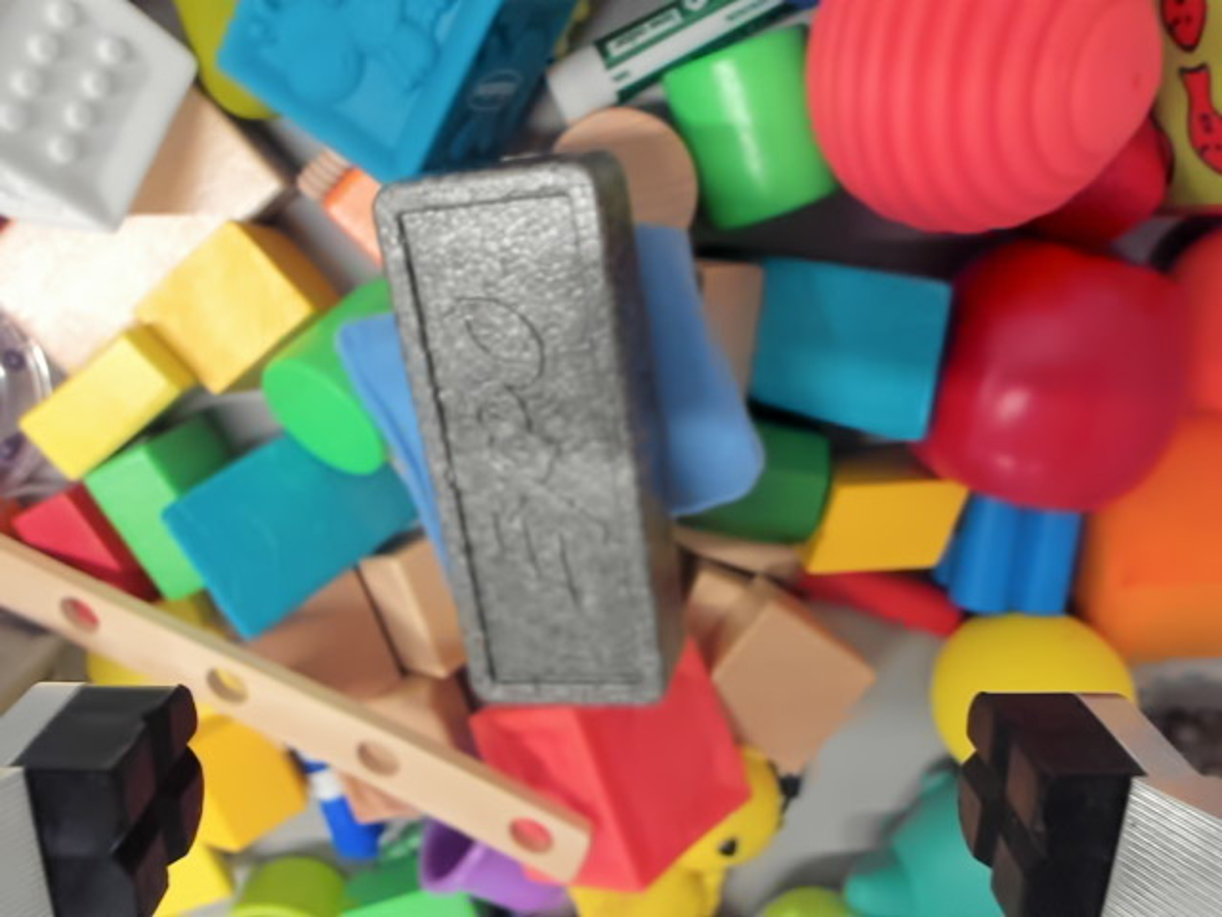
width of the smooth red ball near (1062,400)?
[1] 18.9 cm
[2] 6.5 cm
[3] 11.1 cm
2
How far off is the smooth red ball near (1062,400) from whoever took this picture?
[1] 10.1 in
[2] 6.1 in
1
